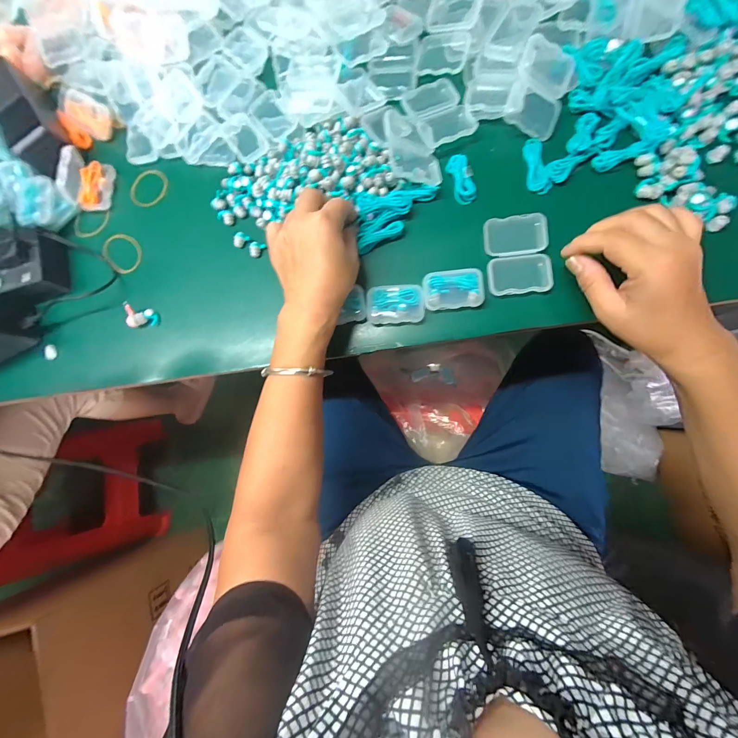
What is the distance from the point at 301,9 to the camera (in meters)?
0.360

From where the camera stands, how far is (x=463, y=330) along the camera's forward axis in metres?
0.327

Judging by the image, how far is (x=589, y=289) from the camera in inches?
10.48

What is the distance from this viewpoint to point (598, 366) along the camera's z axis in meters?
0.496

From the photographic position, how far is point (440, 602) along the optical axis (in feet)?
0.744

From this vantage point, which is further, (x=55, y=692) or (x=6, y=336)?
(x=55, y=692)

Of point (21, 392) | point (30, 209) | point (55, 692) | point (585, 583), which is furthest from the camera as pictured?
point (55, 692)

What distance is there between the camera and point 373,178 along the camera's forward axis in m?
0.319

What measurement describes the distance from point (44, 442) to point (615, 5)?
41.57 inches

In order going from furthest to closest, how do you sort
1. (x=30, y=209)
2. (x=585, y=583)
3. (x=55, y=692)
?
1. (x=55, y=692)
2. (x=30, y=209)
3. (x=585, y=583)

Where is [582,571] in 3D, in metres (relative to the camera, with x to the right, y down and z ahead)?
(0.171, 0.163, 0.261)

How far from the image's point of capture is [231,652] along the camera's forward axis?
0.188m

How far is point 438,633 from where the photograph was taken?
20.6cm

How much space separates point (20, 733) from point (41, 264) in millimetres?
1350

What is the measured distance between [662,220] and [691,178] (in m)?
0.115

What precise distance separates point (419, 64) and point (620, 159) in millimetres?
231

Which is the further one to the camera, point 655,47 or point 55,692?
point 55,692

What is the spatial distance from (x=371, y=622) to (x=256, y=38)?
0.579m

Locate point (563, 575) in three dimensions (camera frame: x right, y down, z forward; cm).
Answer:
(15.0, 16.0, 25.1)

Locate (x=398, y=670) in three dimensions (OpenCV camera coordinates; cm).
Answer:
(1.7, 17.4, 18.8)

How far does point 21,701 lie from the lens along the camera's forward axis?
891 millimetres

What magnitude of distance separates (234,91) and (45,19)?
255 millimetres

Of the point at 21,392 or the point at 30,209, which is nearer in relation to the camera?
the point at 30,209
